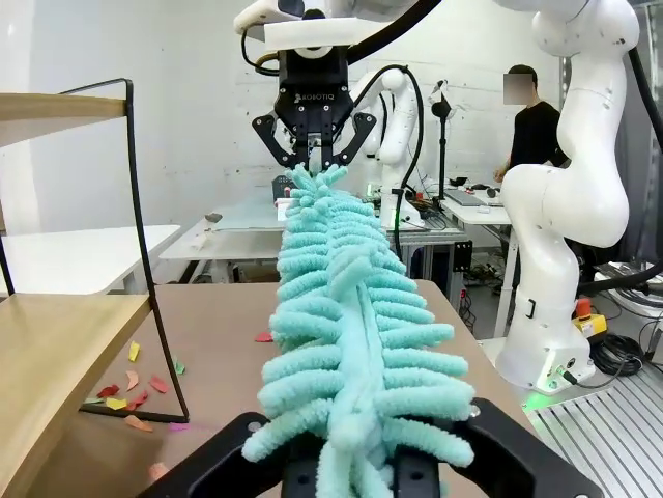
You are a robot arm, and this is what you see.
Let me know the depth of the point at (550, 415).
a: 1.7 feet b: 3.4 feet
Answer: a
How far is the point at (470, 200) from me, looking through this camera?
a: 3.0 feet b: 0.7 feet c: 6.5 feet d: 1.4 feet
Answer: c
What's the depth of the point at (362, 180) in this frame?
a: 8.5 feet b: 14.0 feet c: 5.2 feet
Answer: a
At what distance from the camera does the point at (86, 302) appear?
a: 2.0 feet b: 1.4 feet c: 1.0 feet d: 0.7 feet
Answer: c
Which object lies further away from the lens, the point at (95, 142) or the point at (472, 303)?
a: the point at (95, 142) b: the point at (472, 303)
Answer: b
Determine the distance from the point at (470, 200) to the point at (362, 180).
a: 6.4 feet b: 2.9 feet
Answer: b
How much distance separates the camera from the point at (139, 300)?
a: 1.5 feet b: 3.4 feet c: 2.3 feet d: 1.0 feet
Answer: d
